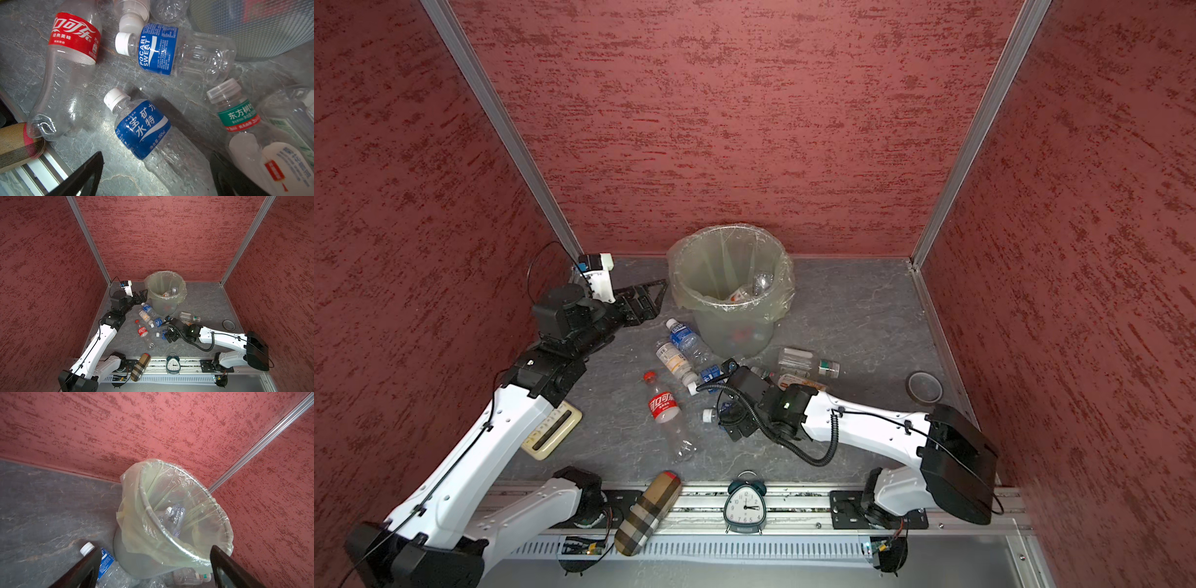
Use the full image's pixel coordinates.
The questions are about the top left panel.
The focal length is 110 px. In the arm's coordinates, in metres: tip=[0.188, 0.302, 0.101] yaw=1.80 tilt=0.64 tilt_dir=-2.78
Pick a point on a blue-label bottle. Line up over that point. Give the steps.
Blue-label bottle: at (144, 129)
Where the gripper would land: (156, 147)
Offset right in the image ~ -0.013 m
Offset up in the image ~ 0.019 m
Image right, in the arm's axes = (cos(yaw), sin(yaw)) = (cos(1.80), sin(1.80)) = (-0.227, 0.974)
Image up, in the arm's axes = (-sin(yaw), cos(yaw)) = (-0.974, -0.227)
Move = offset right * image right + offset up * image up = -0.013 * (-0.227, 0.974) + 0.019 * (-0.974, -0.227) = (-0.016, -0.017) m
New position = tip + move = (0.188, 0.302) + (-0.016, -0.017) = (0.172, 0.285) m
Distance to move = sqrt((-0.016)**2 + (-0.017)**2) = 0.023 m
Lined up before moving (within 0.02 m)? 0.023 >= 0.02, so no
